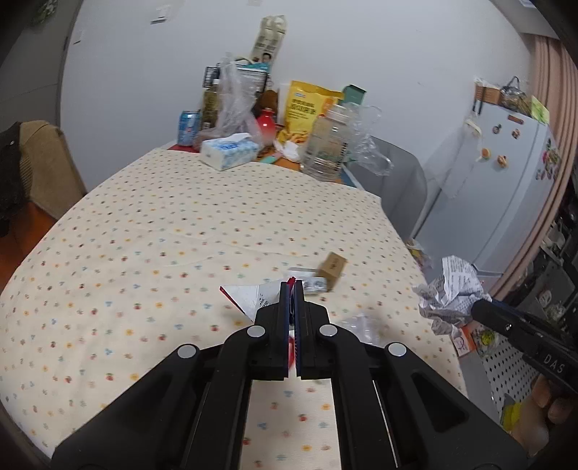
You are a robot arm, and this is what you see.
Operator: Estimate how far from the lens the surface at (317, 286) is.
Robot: 26.0 cm
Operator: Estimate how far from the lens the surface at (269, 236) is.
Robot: 35.6 cm
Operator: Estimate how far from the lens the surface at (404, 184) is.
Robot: 100.5 cm
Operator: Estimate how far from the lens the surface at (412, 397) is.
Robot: 4.2 cm
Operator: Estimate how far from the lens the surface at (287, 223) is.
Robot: 40.2 cm
